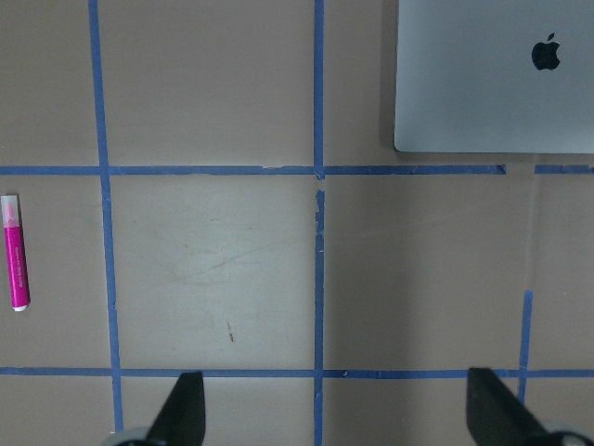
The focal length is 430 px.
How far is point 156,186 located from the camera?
0.482 meters

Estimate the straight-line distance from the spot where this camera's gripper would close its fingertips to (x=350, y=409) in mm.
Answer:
398

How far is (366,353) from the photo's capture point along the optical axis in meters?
0.508

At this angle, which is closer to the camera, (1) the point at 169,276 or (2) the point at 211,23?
(2) the point at 211,23

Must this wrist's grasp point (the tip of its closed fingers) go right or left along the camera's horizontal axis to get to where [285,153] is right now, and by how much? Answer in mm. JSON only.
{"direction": "left", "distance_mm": 29}

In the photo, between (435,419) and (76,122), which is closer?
(76,122)

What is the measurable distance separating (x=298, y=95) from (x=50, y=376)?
17.58 inches

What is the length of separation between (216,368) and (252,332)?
0.209 ft

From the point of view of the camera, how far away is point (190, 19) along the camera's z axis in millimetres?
454

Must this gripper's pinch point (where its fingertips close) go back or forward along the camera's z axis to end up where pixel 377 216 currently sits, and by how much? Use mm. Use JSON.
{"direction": "forward", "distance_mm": 323}

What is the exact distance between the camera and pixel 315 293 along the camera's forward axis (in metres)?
0.497

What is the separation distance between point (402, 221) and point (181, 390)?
387mm

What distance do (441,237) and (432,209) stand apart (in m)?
0.034

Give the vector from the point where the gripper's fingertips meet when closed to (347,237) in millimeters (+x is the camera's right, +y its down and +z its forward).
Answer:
(41, -41, 327)

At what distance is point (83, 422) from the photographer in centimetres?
52.8

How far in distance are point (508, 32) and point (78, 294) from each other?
55.6cm

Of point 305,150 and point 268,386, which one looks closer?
point 305,150

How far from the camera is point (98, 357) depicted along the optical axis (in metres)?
0.514

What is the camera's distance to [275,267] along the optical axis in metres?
0.494

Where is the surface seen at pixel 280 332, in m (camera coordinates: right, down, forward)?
(-0.024, 0.129, 0.505)

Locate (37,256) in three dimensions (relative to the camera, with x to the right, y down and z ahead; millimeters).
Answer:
(-305, 40, 497)

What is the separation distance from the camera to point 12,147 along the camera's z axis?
47.8cm

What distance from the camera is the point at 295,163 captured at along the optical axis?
1.560 feet

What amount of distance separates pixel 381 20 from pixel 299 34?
0.088 m

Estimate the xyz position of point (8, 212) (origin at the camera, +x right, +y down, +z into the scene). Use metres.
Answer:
(-0.332, -0.011, 0.486)
